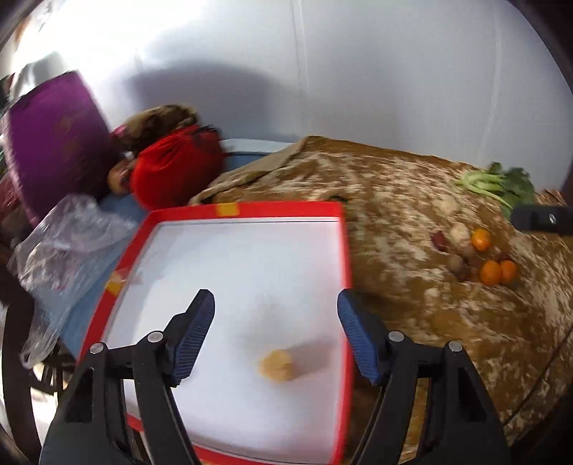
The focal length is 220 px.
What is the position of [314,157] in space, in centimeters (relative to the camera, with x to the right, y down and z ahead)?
(6.9, -13.7, 36.6)

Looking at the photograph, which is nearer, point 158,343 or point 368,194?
point 158,343

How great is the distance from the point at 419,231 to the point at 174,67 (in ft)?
1.843

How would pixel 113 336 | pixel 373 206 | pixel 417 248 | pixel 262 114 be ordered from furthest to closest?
pixel 262 114 → pixel 373 206 → pixel 417 248 → pixel 113 336

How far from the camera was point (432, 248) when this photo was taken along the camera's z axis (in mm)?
237

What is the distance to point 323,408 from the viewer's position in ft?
0.438

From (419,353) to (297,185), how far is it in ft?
0.949

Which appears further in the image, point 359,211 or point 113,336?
point 359,211

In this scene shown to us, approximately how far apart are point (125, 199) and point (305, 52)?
44.8 centimetres

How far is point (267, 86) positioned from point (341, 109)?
14.7 cm

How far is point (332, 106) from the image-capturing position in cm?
35.2

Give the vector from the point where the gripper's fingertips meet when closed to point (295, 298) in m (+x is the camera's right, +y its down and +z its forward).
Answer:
(0.019, 0.025, 0.073)

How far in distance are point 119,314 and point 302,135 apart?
43.9 centimetres

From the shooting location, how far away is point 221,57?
31.7 cm

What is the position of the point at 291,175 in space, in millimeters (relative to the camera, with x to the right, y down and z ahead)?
(25, -94, 338)

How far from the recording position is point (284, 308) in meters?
0.198

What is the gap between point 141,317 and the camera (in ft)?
0.661

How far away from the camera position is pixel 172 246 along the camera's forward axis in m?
0.267

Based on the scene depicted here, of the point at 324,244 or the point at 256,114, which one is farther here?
the point at 256,114

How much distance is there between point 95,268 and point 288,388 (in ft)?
0.999

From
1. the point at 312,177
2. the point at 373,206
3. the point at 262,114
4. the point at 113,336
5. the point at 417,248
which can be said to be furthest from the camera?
the point at 262,114

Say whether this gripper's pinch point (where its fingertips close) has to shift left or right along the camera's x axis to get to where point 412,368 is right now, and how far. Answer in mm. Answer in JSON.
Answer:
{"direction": "right", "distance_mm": 46}

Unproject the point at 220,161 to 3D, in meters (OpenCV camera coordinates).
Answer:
(-0.088, -0.118, 0.333)

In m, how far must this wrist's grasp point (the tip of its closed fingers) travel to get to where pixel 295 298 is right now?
0.080

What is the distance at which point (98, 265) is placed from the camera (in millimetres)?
250

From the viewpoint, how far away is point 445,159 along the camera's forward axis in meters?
0.340

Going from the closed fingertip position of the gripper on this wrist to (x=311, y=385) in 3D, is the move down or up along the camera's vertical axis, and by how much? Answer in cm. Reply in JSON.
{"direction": "down", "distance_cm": 8.8}
